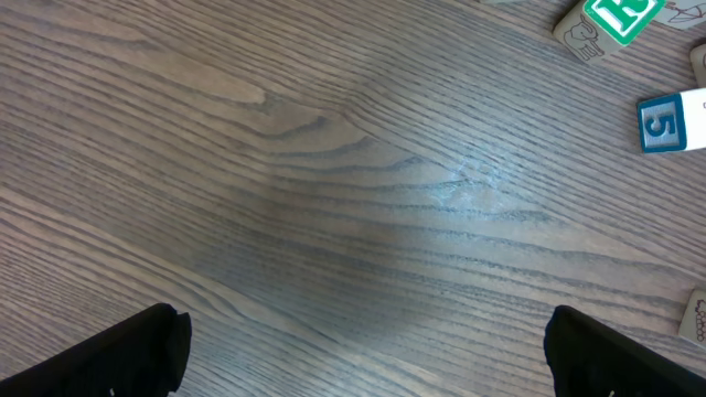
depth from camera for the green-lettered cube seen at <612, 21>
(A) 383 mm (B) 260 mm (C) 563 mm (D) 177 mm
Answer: D
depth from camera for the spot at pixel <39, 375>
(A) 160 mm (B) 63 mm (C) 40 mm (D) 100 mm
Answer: B
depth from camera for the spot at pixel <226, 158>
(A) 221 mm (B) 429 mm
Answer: A
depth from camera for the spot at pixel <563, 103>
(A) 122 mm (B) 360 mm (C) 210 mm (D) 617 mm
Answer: C
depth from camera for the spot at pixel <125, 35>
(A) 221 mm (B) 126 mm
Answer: A
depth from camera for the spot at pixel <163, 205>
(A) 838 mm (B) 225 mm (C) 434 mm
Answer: B
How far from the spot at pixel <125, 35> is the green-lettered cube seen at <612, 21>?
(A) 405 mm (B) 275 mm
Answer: B
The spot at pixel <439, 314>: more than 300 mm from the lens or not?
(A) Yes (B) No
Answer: B
